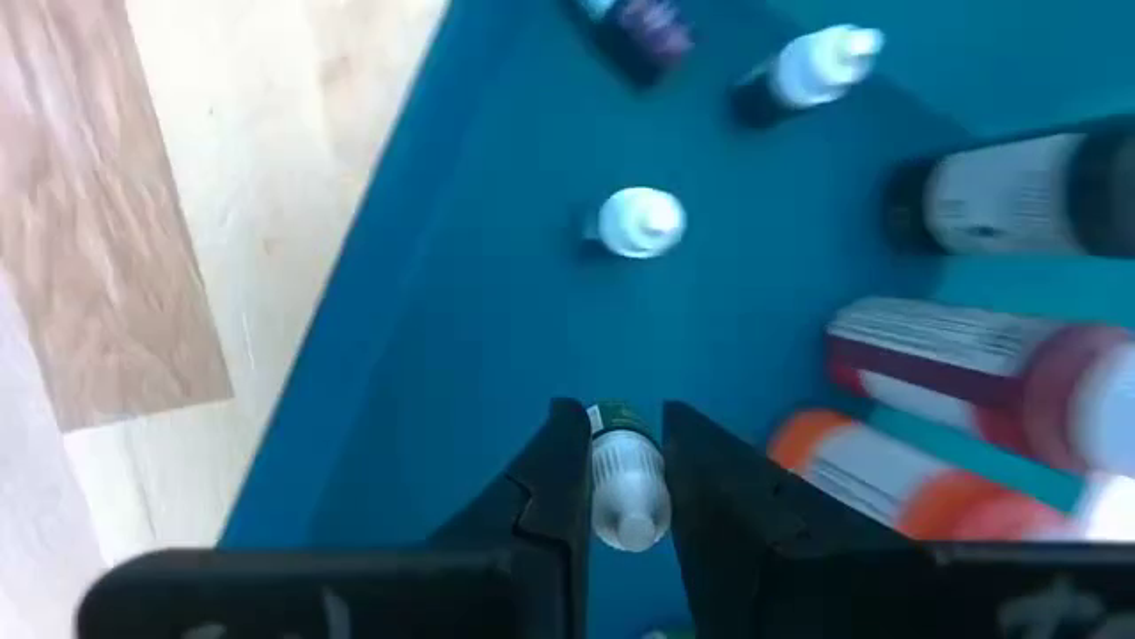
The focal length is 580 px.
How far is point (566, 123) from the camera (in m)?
0.174
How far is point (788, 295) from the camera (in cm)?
19.5
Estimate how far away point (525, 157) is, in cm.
17.3
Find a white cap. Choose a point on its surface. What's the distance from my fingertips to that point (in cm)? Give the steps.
Where the fingertips would meet: pixel (626, 421), depth ≈ 10.9 cm
White cap: pixel (632, 496), depth ≈ 9.2 cm
Ahead = object depth - fingertip depth = 9.2 - 10.9 = -1.7 cm
Right of the fingertips ≈ -0.1 cm
Down from the fingertips ≈ 0.9 cm
Straight-line distance = √(ahead² + right² + down²) = √((-1.7)² + (-0.1)² + 0.9²) = 1.9 cm
